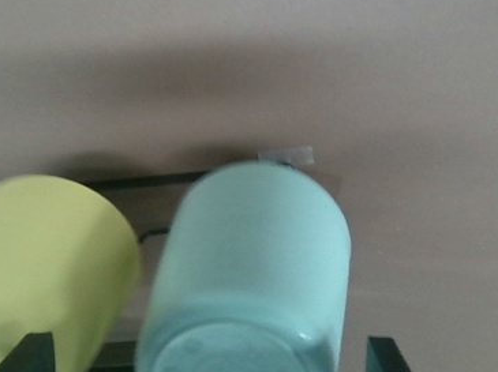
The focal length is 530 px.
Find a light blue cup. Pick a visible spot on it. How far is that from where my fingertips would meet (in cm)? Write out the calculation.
Where the fingertips would meet: pixel (215, 348), depth ≈ 16.4 cm
Light blue cup: pixel (239, 345), depth ≈ 14.3 cm
Forward = object depth - fingertip depth = 14.3 - 16.4 = -2.1 cm
Right of the fingertips ≈ 0.8 cm
Down from the fingertips ≈ -0.8 cm
Distance = sqrt(forward^2 + right^2 + down^2) = sqrt((-2.1)^2 + 0.8^2 + (-0.8)^2) = 2.4 cm
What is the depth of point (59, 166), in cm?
30.1
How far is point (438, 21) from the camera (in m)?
0.274
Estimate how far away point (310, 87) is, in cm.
28.6
